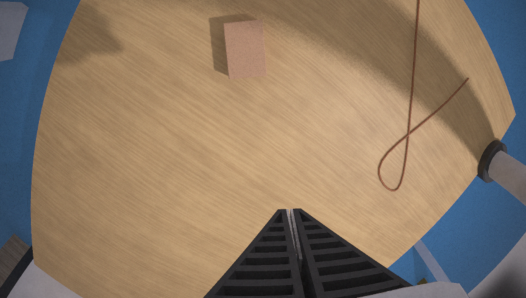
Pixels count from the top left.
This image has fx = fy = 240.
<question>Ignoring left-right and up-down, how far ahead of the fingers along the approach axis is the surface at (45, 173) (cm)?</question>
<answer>19.2 centimeters</answer>
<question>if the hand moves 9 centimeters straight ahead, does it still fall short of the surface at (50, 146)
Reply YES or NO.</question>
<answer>YES</answer>
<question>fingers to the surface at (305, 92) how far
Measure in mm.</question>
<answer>211 millimeters</answer>
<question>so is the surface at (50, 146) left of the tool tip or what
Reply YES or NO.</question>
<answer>YES</answer>
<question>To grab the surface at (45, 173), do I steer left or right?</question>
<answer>left</answer>
